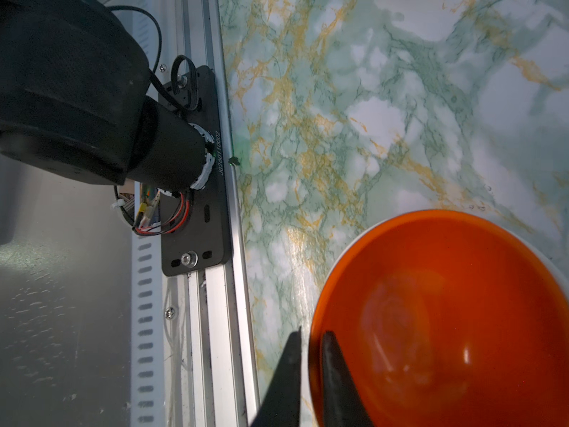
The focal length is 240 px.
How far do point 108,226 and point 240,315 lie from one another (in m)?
0.185

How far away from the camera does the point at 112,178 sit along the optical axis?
15.5 cm

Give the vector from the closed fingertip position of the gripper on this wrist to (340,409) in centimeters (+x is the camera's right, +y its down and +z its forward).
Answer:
(0.6, -0.1, -3.4)

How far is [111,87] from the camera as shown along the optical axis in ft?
0.453

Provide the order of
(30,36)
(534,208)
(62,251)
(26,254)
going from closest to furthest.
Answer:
(30,36), (534,208), (62,251), (26,254)

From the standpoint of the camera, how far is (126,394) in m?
0.230

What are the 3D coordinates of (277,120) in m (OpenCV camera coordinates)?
(-0.006, -0.085, 0.232)

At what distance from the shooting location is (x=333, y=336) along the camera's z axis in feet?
0.281

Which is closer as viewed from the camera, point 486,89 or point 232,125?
point 486,89

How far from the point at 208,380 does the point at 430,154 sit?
0.810 feet

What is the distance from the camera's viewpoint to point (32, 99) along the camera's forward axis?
11.9cm

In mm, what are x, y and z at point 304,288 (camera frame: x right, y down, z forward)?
(17, 55, 190)

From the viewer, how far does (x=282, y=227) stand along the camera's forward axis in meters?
0.206

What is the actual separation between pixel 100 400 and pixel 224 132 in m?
0.263

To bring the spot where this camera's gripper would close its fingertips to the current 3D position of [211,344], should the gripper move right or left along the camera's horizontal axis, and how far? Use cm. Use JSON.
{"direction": "left", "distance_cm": 7.0}

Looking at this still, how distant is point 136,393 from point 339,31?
0.364 m

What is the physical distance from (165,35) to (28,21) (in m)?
0.238

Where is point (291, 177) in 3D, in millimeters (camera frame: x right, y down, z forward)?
(8, -30, 213)

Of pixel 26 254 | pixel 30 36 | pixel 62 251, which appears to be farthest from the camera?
pixel 26 254

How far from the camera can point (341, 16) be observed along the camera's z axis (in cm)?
22.7

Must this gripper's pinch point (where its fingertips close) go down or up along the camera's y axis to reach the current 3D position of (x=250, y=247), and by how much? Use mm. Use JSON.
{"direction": "up", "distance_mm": 21}

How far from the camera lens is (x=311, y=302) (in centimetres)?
18.6

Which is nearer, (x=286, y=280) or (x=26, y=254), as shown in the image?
(x=286, y=280)

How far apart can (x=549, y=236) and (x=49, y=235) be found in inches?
19.05

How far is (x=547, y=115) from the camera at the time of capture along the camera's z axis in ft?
0.486

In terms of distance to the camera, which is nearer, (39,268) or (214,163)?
(214,163)

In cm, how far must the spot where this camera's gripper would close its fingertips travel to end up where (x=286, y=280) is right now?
10.1
